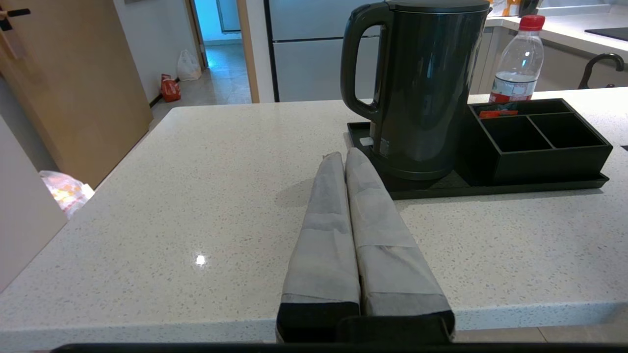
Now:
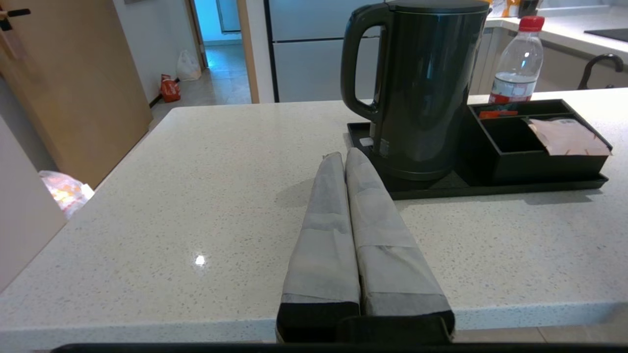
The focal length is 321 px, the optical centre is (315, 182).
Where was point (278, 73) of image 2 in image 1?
[278, 72]
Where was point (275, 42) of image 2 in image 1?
[276, 41]
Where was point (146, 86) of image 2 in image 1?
[146, 86]
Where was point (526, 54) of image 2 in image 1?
[526, 53]
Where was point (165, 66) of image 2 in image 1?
[165, 66]
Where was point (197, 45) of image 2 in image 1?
[197, 45]
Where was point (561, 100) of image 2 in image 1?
[561, 99]
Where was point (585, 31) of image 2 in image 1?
[585, 30]
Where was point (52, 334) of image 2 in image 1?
[52, 334]
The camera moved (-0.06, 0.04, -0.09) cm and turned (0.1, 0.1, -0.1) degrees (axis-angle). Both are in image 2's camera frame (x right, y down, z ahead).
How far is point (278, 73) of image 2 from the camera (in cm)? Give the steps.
Match in image 1: (278, 72)
Lens distortion: small
Without the rotation = (278, 72) rotated by (-0.1, -0.1, 0.1) degrees = (278, 73)
Parallax in x = 278 - 278 = 0 px, too small to triangulate
Depth by eye ≈ 194.0 cm
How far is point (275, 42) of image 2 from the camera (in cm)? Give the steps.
Match in image 1: (276, 41)
Lens distortion: small
Without the rotation = (276, 41) rotated by (-0.1, -0.1, 0.1) degrees = (276, 42)
Parallax in x = 276 - 275 = 1 px, too small to triangulate
Depth by eye ≈ 183.9 cm
